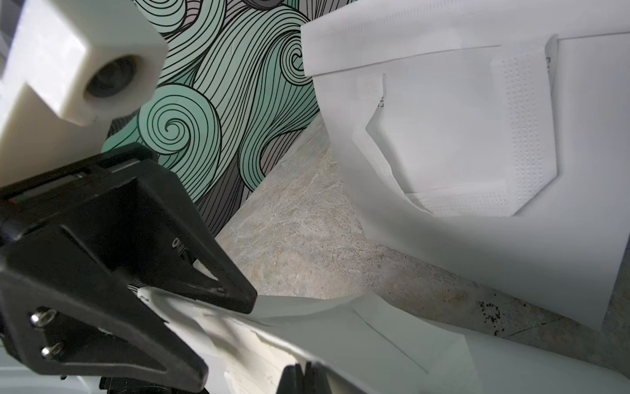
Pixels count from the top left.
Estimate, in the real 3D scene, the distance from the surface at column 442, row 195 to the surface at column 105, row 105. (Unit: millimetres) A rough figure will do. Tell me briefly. About 230 mm.
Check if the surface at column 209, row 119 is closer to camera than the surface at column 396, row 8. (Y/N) N.
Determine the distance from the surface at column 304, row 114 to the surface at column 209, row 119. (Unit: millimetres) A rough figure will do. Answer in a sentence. I'd say 221 mm.
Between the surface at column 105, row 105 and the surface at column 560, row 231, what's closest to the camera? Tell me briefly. Closer: the surface at column 105, row 105
